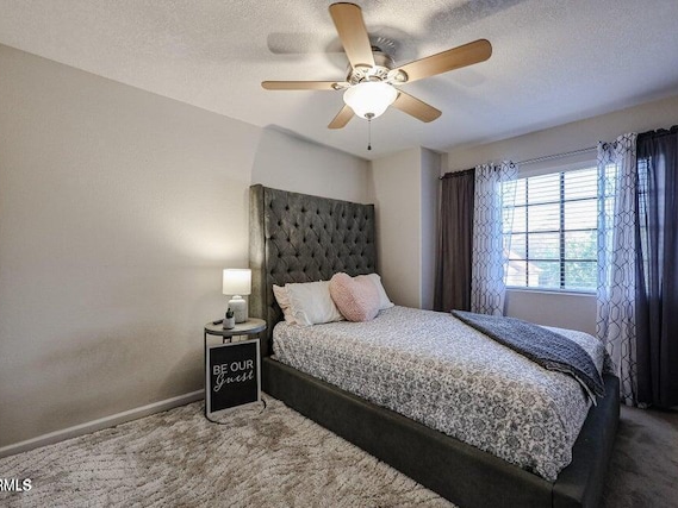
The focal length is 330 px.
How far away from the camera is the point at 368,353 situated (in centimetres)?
199

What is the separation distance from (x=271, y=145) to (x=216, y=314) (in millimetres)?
1629

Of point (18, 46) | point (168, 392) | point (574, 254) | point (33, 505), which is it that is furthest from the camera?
point (574, 254)

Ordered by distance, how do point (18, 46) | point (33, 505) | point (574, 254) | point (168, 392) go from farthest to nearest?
point (574, 254) > point (168, 392) > point (18, 46) > point (33, 505)

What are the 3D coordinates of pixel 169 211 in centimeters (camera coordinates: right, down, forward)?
(-129, -33, 246)

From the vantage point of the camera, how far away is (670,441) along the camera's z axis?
2134 mm

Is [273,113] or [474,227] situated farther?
[474,227]

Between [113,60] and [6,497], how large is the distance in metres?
2.42

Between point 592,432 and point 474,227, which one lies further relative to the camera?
point 474,227

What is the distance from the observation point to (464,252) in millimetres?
3564

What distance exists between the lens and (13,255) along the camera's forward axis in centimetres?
183

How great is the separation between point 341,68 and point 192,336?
2.23 metres

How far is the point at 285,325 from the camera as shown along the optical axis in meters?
2.69

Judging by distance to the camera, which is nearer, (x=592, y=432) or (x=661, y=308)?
(x=592, y=432)

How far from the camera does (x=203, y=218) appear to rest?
8.69 ft

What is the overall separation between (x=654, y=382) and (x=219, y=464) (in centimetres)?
313

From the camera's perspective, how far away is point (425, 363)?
1733mm

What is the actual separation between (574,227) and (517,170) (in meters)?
0.75

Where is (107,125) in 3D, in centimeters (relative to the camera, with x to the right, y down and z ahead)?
(-158, -87, 218)

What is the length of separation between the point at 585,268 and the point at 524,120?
1.42 m

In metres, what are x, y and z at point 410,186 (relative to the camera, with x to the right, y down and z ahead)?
(0.79, -0.76, 3.71)

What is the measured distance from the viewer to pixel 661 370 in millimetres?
2523

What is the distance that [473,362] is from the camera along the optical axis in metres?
1.66
